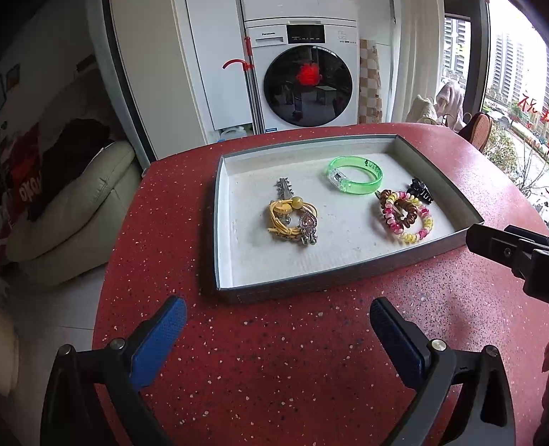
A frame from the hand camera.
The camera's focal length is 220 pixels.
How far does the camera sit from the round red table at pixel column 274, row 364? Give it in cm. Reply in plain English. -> The distance between the camera and the round red table at pixel column 274, row 364 comes out to 14.4 cm.
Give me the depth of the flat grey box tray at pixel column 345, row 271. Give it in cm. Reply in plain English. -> The distance between the lens and the flat grey box tray at pixel column 345, row 271 is 16.1 cm.
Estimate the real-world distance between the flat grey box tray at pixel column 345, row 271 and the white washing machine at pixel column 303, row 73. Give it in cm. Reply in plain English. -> The distance of the flat grey box tray at pixel column 345, row 271 from the white washing machine at pixel column 303, row 73 is about 115.4 cm.
